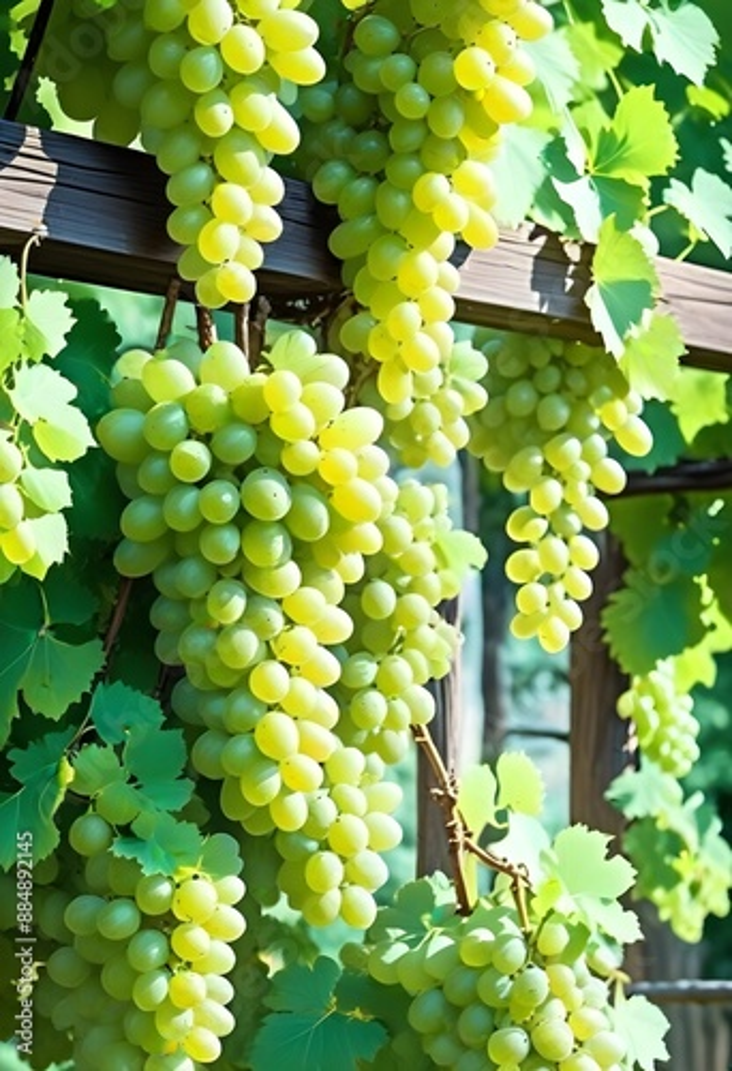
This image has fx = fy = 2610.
The scene depth at the grape cluster at pixel (285, 598) is 1.24m.
In this image, the depth of the vine stem at pixel (465, 836) is roughly 1.40m.
The vine stem at pixel (465, 836) and the green leaf at pixel (619, 285) sit about 0.31m from each other.
The camera is separated from the bunch of green grapes at pixel (555, 468) by 1.48m.
The green leaf at pixel (619, 285) appears at a camera distance of 1.42m.
